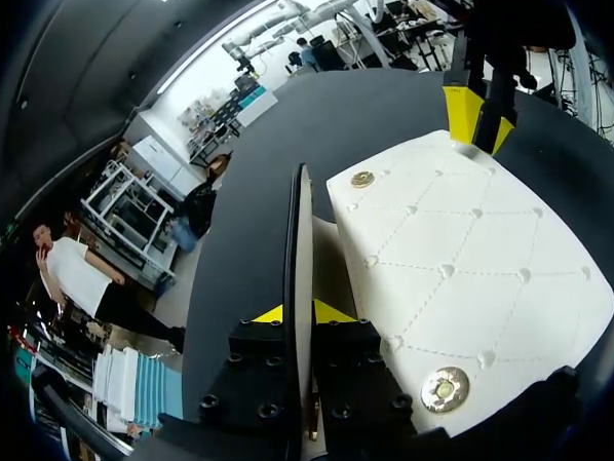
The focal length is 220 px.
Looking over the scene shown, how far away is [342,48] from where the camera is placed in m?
3.264

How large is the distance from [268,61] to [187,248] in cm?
448.2

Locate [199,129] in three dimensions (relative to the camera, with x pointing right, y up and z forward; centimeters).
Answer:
(-270.1, 252.4, 457.9)

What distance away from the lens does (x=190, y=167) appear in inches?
176.36

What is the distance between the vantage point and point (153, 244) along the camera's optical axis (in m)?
3.006

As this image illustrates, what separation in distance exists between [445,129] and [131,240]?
365.4 centimetres

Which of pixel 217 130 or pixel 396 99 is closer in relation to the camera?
pixel 396 99

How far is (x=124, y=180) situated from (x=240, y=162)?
392.2 centimetres

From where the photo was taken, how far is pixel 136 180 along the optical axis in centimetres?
303.0

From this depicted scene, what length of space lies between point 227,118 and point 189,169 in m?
1.488

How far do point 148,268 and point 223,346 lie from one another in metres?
3.286

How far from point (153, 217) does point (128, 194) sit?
68.1cm

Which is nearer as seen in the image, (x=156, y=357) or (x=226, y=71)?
(x=156, y=357)

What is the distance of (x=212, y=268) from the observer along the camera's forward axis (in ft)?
1.281

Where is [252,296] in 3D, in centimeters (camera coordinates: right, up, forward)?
(-7.2, -8.7, 27.2)

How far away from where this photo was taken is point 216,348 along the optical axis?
249mm

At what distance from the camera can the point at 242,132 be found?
127.4cm

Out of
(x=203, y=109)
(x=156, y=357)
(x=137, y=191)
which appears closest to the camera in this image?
(x=156, y=357)

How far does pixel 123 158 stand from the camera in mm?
3133

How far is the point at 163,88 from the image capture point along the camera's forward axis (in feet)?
12.346

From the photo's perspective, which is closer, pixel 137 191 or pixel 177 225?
pixel 177 225

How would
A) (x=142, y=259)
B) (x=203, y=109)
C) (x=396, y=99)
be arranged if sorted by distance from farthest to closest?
(x=203, y=109) → (x=142, y=259) → (x=396, y=99)

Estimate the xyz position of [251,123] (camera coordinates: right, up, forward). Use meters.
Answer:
(-0.375, 0.716, 1.303)
